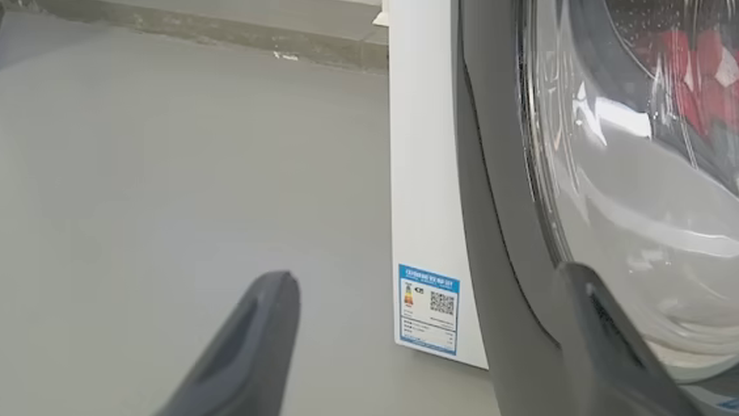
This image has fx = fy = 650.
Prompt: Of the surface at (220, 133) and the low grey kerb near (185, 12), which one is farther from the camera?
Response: low grey kerb near (185, 12)

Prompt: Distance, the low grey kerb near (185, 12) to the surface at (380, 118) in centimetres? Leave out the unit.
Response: 51.3

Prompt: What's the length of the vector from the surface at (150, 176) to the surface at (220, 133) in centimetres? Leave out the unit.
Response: 16.2

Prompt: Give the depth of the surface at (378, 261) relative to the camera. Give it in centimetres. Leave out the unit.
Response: 84.5

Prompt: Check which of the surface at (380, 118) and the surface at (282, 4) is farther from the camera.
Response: surface at (282, 4)

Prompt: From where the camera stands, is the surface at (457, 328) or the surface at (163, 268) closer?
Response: surface at (457, 328)

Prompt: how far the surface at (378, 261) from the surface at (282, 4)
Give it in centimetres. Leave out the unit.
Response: 76.5

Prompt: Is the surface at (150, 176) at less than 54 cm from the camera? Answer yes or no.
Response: no

